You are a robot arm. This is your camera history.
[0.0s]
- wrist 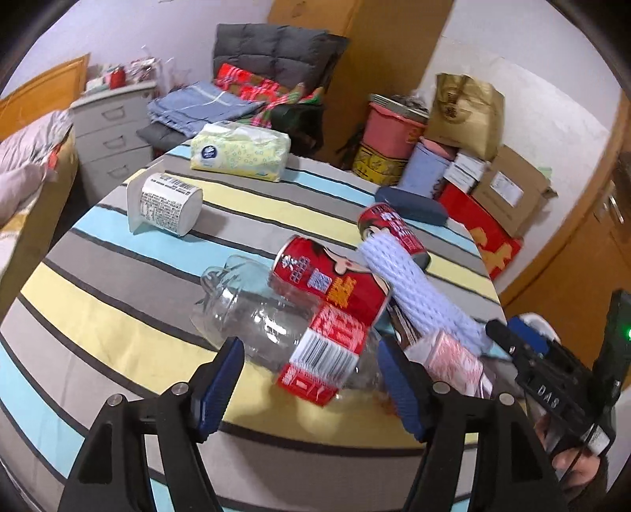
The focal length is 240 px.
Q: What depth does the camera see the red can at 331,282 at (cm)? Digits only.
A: 16.3
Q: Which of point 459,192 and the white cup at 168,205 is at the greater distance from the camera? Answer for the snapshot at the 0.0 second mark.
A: point 459,192
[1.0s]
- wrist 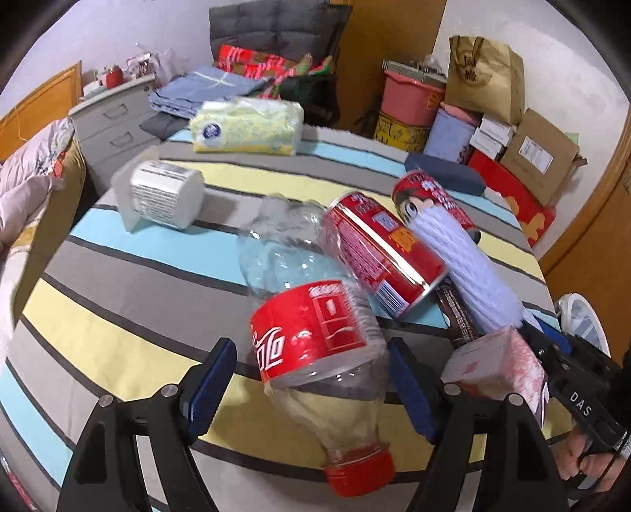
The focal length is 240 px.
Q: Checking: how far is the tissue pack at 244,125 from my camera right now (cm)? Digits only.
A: 22.9
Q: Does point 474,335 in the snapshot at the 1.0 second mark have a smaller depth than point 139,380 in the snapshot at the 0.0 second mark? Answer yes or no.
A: No.
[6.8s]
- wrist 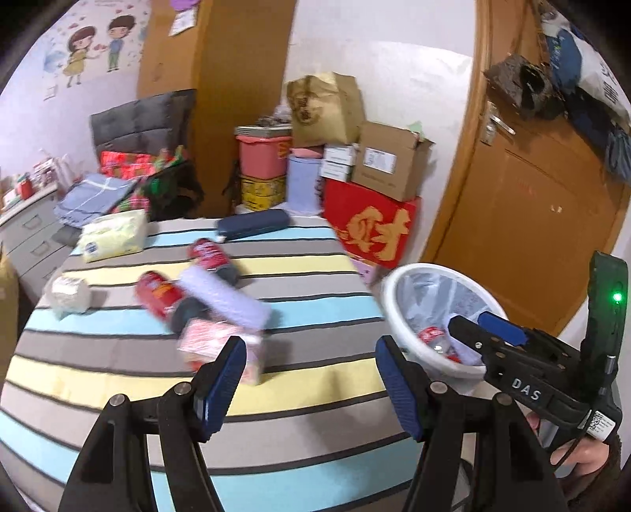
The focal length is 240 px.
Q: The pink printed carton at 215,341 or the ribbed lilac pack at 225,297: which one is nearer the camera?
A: pink printed carton
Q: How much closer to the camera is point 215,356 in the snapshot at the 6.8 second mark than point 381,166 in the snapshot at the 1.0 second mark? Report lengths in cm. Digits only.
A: 10.3
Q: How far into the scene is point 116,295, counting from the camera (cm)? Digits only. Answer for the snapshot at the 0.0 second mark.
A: 14.9
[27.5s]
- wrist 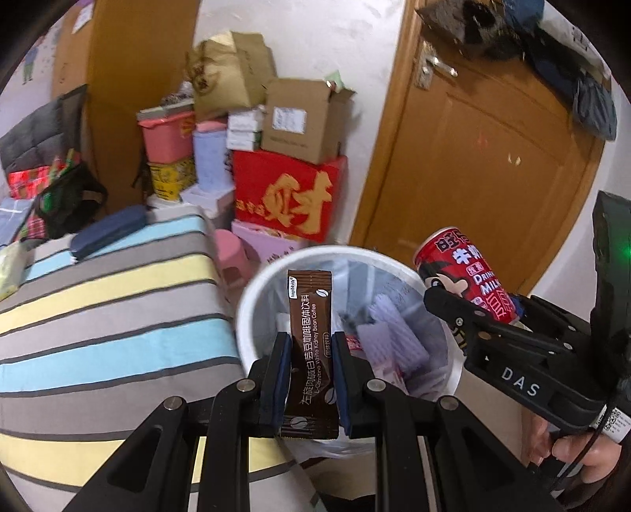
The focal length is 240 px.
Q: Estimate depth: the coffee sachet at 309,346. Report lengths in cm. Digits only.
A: 11.7
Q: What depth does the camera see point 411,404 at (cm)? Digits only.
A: 6.8
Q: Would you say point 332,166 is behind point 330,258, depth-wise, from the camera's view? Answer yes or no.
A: Yes.
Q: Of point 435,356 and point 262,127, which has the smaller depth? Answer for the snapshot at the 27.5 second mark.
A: point 435,356
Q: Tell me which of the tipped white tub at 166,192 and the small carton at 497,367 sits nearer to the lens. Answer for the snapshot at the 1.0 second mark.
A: small carton
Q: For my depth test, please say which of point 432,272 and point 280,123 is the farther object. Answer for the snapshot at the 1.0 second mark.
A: point 280,123
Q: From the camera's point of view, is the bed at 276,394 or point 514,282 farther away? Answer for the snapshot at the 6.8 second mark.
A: point 514,282
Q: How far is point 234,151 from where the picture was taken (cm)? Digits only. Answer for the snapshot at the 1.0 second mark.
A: 25.5
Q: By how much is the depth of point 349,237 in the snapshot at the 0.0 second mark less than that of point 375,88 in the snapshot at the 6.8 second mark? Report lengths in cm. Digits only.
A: 50.4
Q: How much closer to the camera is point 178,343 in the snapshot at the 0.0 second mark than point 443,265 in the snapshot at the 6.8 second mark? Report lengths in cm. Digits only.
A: 83.9
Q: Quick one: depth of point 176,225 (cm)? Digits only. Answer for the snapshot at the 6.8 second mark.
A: 43.3
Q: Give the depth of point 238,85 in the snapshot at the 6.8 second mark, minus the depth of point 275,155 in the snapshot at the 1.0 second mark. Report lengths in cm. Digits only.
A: 52.8
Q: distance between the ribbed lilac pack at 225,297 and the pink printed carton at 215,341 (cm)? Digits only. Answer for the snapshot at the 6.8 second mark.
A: 6.7
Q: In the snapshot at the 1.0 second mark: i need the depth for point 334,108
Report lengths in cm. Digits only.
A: 68.9
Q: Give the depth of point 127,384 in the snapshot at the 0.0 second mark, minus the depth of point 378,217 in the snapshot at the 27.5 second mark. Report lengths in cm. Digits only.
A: -78.2
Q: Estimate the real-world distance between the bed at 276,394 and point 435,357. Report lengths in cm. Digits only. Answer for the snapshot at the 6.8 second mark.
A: 19.0
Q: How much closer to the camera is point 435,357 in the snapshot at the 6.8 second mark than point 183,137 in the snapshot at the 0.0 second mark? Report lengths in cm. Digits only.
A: 21.1
